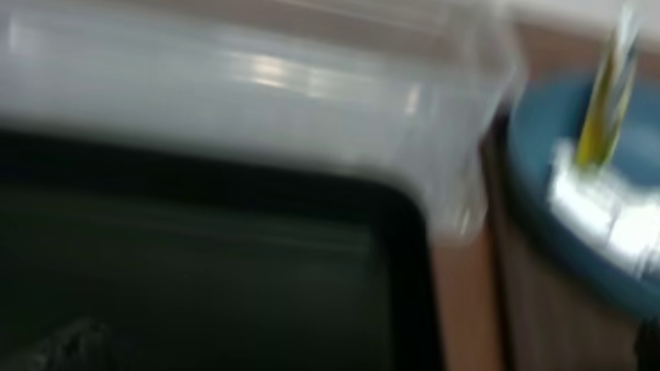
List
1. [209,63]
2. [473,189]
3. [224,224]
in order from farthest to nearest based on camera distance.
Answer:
[473,189]
[224,224]
[209,63]

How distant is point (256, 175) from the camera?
0.951ft

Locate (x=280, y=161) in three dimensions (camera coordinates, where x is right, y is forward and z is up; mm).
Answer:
(-24, 287, 12)

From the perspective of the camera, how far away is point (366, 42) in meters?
0.390

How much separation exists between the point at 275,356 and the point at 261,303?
2.7cm

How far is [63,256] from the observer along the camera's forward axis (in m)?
0.274

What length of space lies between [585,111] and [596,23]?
9.37 inches

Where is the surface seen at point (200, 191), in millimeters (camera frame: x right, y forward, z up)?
(-65, 296, -3)

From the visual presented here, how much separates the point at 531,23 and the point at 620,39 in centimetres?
20.8

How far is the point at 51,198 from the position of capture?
29.6 centimetres

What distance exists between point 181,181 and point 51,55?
0.082m

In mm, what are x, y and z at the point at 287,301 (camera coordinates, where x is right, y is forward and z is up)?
(-19, 274, -54)

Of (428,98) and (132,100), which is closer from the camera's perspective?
(428,98)

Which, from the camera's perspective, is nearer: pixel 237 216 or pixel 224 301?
pixel 224 301

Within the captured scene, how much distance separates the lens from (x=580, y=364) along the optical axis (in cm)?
27.2

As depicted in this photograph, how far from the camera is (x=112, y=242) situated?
0.284 metres

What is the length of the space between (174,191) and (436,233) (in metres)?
0.143

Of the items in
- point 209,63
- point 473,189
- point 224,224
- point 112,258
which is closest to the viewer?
point 209,63

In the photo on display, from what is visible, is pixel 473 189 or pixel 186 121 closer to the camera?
pixel 186 121

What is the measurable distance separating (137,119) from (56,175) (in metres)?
0.047

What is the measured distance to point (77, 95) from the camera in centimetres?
28.2

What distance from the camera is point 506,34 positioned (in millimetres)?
293

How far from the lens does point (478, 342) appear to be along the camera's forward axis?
277mm
